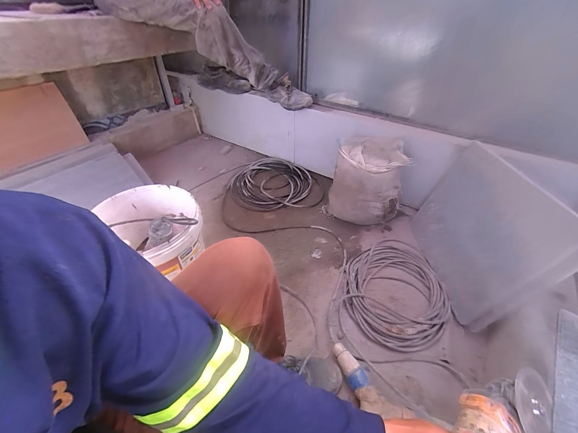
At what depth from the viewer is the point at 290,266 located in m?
0.970

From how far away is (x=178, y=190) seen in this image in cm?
81.4

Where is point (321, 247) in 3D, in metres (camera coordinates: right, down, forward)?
(0.136, 0.127, 1.037)

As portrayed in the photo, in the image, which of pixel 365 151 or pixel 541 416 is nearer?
pixel 541 416

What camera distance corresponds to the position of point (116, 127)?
54.55 inches

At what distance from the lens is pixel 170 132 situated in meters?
1.578

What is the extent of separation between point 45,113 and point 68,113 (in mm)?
86

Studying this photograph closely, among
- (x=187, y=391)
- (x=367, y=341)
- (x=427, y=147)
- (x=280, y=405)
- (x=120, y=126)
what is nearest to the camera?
(x=187, y=391)

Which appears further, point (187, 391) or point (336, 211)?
point (336, 211)

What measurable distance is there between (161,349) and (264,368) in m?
0.150

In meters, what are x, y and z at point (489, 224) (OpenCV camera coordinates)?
(0.598, 0.025, 0.746)

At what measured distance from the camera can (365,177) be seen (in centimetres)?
100.0

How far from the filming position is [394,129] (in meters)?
1.098

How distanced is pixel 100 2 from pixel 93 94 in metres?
0.500

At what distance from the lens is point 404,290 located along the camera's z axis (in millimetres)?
892

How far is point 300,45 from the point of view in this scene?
114.9 centimetres

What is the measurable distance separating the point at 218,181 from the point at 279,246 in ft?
1.960

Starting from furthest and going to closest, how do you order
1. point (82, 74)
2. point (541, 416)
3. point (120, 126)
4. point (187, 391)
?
point (120, 126), point (82, 74), point (541, 416), point (187, 391)

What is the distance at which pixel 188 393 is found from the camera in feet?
0.887

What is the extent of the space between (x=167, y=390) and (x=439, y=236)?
38.60 inches

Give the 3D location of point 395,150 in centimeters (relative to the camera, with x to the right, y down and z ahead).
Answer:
(43.3, -26.6, 101.5)

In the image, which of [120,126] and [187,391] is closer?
[187,391]

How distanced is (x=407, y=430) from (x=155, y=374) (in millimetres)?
346
